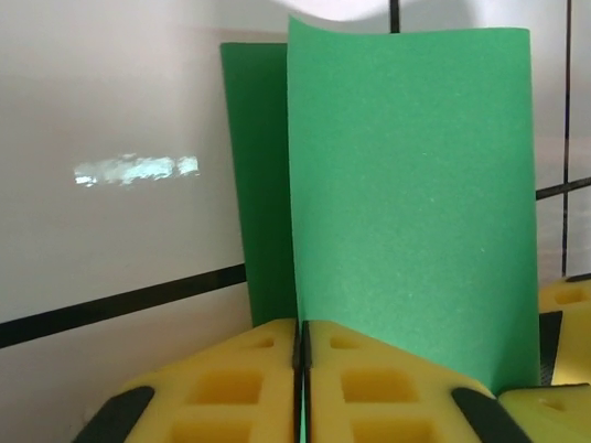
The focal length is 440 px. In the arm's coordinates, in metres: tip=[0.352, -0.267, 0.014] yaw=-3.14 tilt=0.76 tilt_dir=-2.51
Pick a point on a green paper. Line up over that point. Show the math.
Green paper: at (412, 140)
Spot straight below the gripper: (287, 331)
Offset right in the picture ≈ 0.031 m
Offset up in the picture ≈ 0.043 m
Picture right, in the arm's axes = (cos(yaw), sin(yaw)) = (cos(-3.14), sin(-3.14)) = (-1.000, -0.002)
Picture up, in the arm's axes = (-sin(yaw), cos(yaw)) = (0.002, -1.000)
Move = offset right × picture right + offset up × picture up = 0.031 × (-1.000, -0.002) + 0.043 × (0.002, -1.000) = (-0.031, -0.043) m
New position = tip + move = (0.352, -0.267) + (-0.031, -0.043) = (0.321, -0.310) m
Length of the move = √((-0.031)² + (-0.043)²) = 0.053 m
Lined up before moving (within 0.02 m)? 0.053 ≥ 0.02, so no
